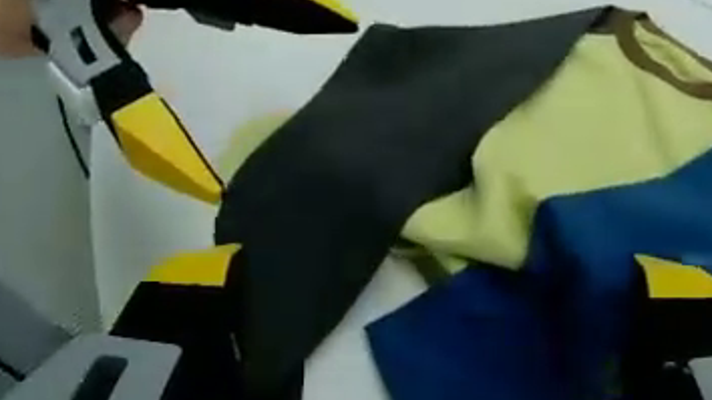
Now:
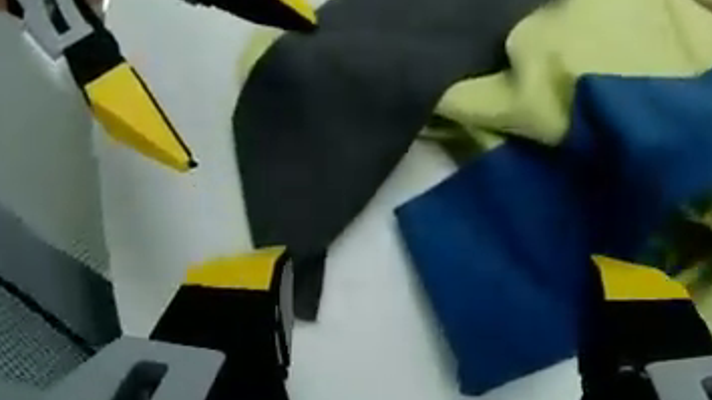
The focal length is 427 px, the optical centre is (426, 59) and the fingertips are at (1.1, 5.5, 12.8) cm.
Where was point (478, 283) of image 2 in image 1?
[445, 398]
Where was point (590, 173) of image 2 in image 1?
[550, 298]
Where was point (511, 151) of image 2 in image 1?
[475, 274]
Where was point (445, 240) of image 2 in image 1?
[414, 356]
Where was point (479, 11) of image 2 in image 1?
[450, 118]
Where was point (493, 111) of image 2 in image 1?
[457, 237]
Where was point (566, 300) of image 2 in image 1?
out of view
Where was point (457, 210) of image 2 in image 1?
[426, 328]
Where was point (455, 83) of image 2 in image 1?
[422, 204]
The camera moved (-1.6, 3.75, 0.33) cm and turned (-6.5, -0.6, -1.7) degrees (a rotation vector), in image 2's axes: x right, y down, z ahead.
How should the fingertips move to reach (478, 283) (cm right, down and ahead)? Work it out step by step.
Same point in image 1: (445, 398)
Lens distortion: too large to triangulate
Estimated depth ~ 14.4 cm
Right of the camera ~ 1.9 cm
Down from the camera ~ 8.4 cm
From the fingertips = (right, down, depth) - fingertips = (1.9, 8.4, 14.4) - (1.1, 5.5, 12.8) = (0.8, 2.9, 1.6) cm
Is that point where the fingertips would close? no
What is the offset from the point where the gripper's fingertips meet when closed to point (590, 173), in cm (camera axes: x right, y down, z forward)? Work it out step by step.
Same point in image 1: (550, 298)
Lens distortion: too large to triangulate
Estimated depth ~ 16.3 cm
Right of the camera ~ 6.8 cm
Down from the camera ~ 4.7 cm
From the fingertips = (right, down, depth) - fingertips = (6.8, 4.7, 16.3) - (1.1, 5.5, 12.8) = (5.7, -0.8, 3.5) cm
Is that point where the fingertips would close? no
